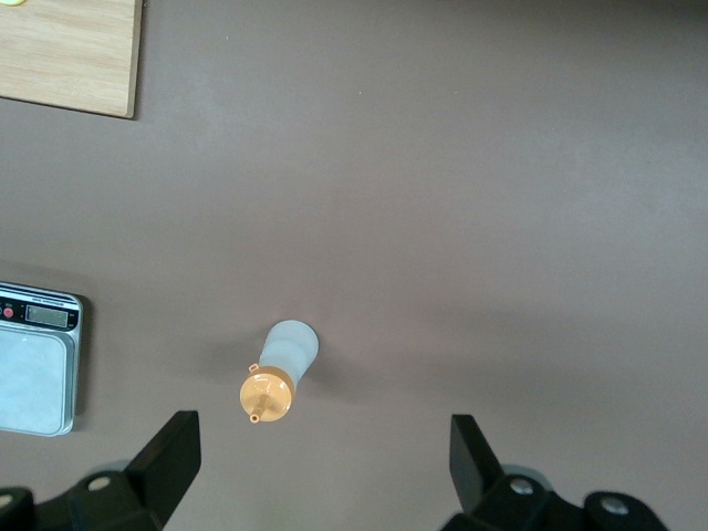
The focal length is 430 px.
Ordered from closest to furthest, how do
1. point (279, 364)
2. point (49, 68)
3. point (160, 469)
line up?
point (160, 469), point (279, 364), point (49, 68)

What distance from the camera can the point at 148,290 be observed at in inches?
22.70

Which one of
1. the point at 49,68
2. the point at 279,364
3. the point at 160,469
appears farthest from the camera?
the point at 49,68

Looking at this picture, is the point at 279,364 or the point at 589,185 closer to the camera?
the point at 279,364

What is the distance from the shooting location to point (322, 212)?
556 millimetres

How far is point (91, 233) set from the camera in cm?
56.4

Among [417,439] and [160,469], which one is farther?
[417,439]

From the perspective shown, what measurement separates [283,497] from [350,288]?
331mm

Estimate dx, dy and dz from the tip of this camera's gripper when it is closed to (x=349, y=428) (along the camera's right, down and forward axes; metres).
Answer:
(0.000, 0.169, 0.443)

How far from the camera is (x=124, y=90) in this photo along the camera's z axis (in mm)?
520

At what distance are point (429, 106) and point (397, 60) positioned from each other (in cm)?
6.8

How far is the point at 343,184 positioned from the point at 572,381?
41.5cm

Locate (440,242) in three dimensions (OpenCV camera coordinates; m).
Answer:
(0.110, -0.032, 0.561)

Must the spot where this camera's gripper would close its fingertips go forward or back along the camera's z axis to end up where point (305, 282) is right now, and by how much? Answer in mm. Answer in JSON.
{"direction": "forward", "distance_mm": 408}

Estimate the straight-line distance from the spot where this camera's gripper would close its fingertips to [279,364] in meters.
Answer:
0.31

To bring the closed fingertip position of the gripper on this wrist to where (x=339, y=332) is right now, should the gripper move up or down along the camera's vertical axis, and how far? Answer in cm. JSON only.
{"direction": "down", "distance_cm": 2.9}

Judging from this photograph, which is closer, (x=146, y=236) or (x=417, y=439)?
(x=146, y=236)

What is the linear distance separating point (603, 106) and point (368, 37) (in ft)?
1.00

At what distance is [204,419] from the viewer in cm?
60.7

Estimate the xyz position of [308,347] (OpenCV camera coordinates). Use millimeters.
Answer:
(-62, 102, 544)

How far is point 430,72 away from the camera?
0.53 metres

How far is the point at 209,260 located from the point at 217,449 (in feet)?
0.91

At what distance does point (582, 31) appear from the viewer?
0.52 metres

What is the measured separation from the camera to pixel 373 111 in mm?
535

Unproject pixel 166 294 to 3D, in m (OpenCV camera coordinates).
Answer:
(-0.257, 0.037, 0.577)

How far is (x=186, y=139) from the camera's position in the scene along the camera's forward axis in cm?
54.3

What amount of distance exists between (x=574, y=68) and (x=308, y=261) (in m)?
0.41
